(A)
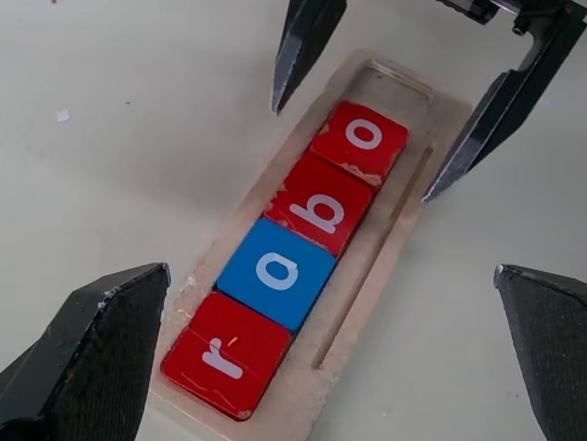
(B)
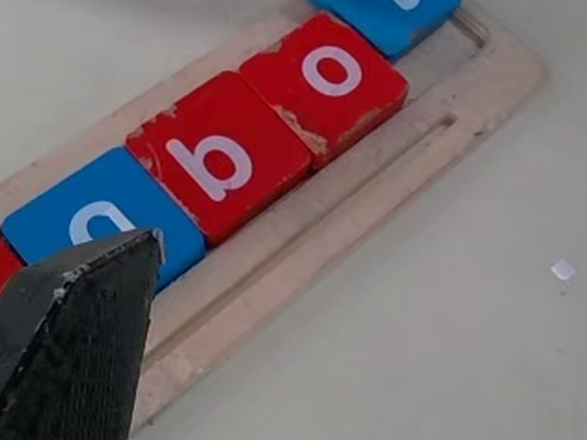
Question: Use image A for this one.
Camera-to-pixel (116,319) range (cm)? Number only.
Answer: 7.6

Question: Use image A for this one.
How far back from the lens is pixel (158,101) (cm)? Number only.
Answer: 19.9

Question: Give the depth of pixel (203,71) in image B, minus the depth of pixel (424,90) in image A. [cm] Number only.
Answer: -3.2

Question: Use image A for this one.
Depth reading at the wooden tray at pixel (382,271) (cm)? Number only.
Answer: 17.6

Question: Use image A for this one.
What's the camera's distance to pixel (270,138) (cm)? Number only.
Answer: 19.9

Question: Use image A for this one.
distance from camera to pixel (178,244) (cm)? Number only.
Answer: 17.3

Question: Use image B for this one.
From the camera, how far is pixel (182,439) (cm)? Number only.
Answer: 14.8

